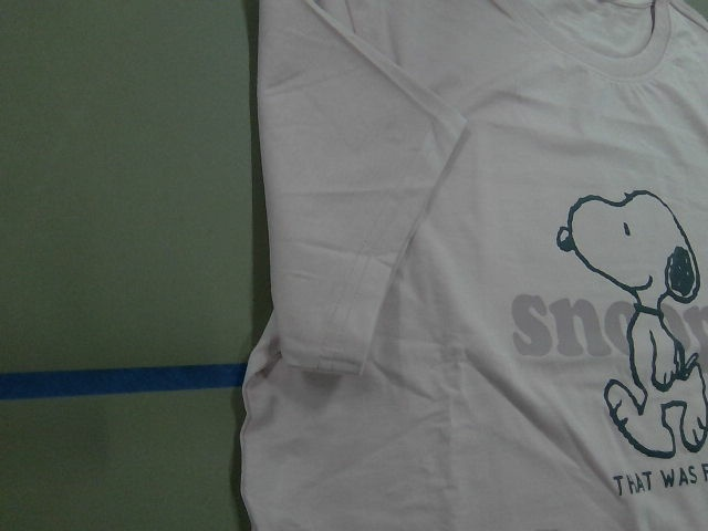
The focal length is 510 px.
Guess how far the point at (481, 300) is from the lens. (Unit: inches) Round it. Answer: 11 in
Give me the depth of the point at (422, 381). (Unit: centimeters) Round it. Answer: 26 cm
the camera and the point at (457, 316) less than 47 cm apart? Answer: yes
